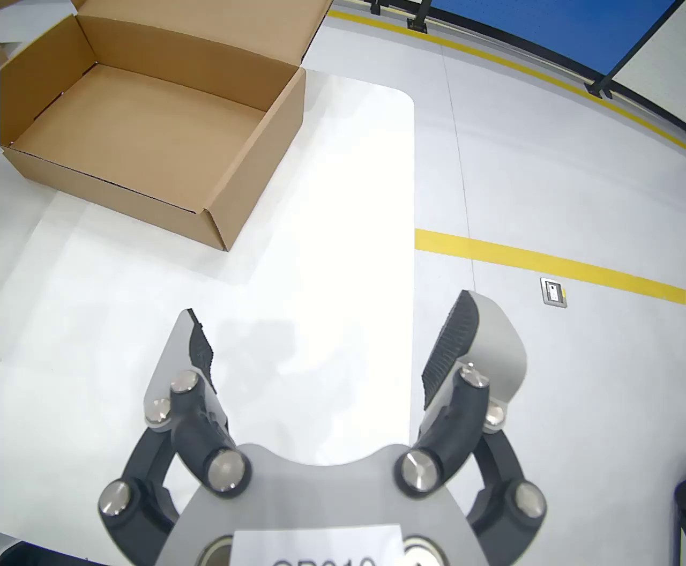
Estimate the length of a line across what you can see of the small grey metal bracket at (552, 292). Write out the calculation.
Real size ≈ 11.0 cm
Edge pixels: (551, 279), (555, 306)
Apparent size = √((555 - 551)² + (306 - 279)²) = 27 px
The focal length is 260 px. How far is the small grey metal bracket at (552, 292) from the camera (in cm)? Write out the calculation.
Distance = focal length · real size / apparent size = 260 · 11.0 / 27 = 105.9 cm
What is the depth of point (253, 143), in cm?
21.7
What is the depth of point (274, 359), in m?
0.230
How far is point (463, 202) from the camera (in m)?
1.076
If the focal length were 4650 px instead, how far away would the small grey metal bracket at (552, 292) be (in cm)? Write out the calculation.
Distance = focal length · real size / apparent size = 4650 · 11.0 / 27 = 1894.4 cm
